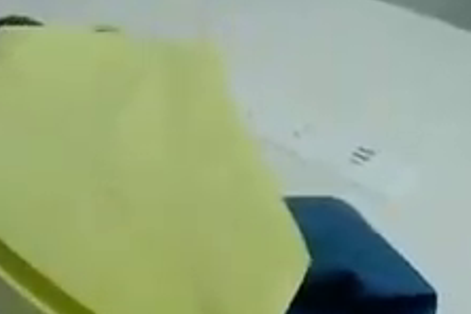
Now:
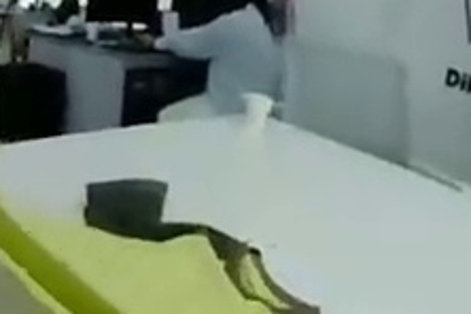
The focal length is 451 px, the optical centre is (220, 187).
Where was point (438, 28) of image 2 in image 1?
out of view
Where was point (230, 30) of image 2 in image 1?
out of view
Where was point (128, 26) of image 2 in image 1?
out of view
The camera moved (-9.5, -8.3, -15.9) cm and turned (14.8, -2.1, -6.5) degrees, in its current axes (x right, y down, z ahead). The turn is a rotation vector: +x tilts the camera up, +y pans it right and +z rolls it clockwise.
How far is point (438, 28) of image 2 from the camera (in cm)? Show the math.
Same point in image 1: out of view, so can't triangulate
Depth ≈ 230.2 cm
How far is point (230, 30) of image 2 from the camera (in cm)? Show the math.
Same point in image 1: out of view, so can't triangulate
Depth ≈ 211.0 cm
